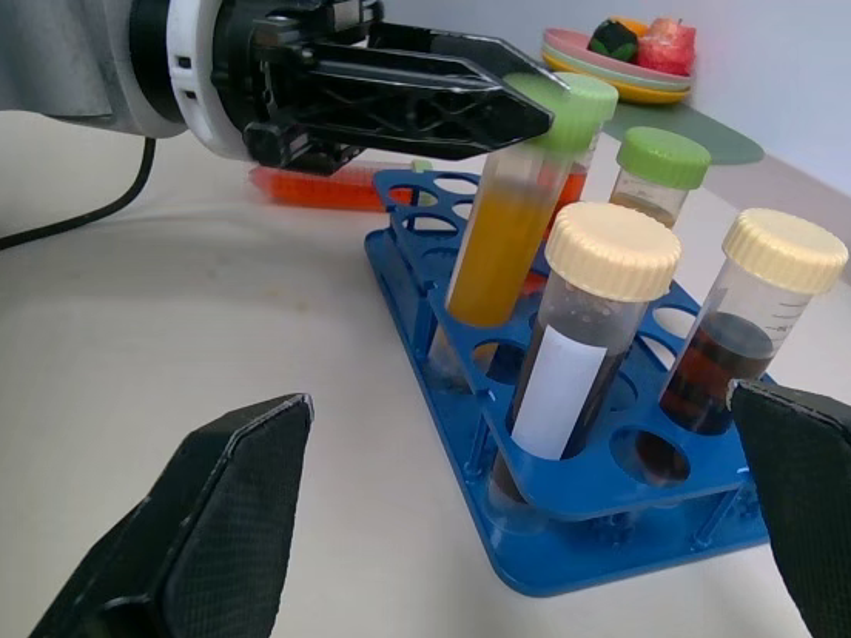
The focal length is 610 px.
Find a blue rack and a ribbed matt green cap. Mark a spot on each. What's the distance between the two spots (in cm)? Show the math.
Blue rack: pixel (561, 550), depth ≈ 21.0 cm
Ribbed matt green cap: pixel (657, 154), depth ≈ 22.4 cm
Gap across the image ≈ 14.7 cm
Depth gap = 22.4 - 21.0 = 1.4 cm
Straight-line distance = sqrt(gap across the image^2 + depth gap^2) = sqrt(14.7^2 + 1.4^2) = 14.8 cm
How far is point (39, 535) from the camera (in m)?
0.183
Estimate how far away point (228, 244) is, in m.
0.331
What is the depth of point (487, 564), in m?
0.206
